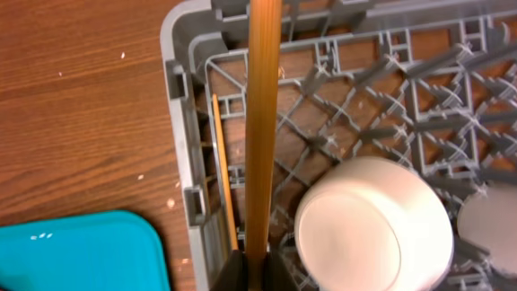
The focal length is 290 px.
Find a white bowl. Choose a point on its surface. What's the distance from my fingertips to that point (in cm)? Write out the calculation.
Where the fingertips would meet: at (253, 267), depth ~ 9.5 cm
White bowl: at (373, 230), depth ~ 19.4 cm
Forward = object depth - fingertip depth = 19.4 - 9.5 = 9.9 cm
Right of the fingertips ~ 8.0 cm
Down from the fingertips ~ 1.2 cm
Distance = sqrt(forward**2 + right**2 + down**2) = sqrt(9.9**2 + 8.0**2 + 1.2**2) = 12.8 cm
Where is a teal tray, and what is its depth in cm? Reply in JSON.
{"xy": [80, 263], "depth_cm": 32.1}
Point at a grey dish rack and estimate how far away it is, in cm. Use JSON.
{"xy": [205, 23], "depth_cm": 22.9}
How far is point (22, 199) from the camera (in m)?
0.326
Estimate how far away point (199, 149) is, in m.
0.241
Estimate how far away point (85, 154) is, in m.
0.321
